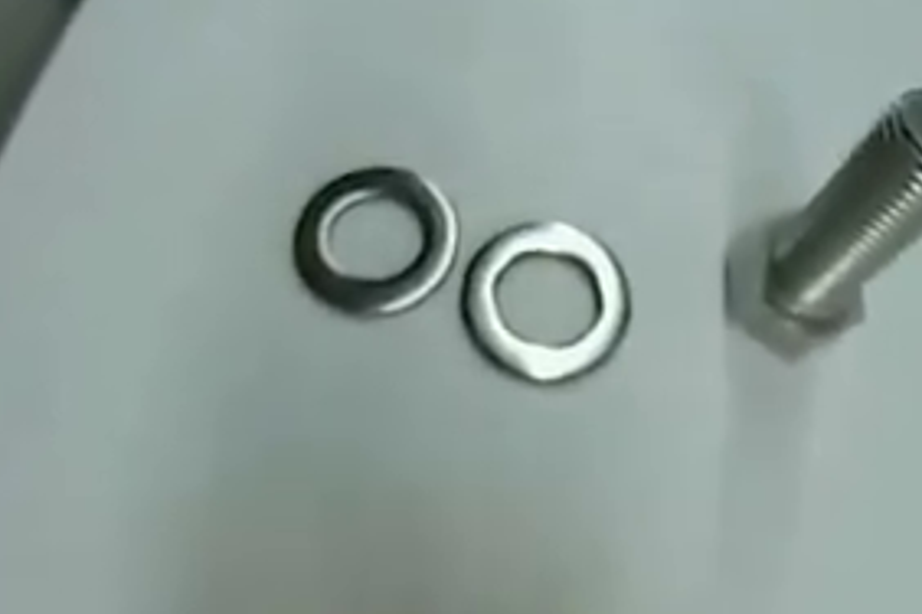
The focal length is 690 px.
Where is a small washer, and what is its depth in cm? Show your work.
Location: (544, 364)
Endpoints: (509, 229), (581, 372)
Size in the image = sqrt((581 - 509)**2 + (372 - 229)**2) = 160 px
Actual size ~ 3.4 cm
Distance = focal length * actual size / size in the image = 690 * 3.4 / 160 = 14.7 cm
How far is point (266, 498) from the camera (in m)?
0.132
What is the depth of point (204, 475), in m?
0.134
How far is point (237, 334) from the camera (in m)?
0.142
